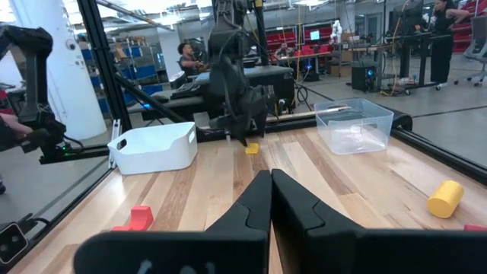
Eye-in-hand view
For the fingers to point right at the yellow cylinder block at (444, 201), the wrist-cam view says move down.
The forward distance from the fingertips along the gripper's axis to the yellow cylinder block at (444, 201) is 18cm.
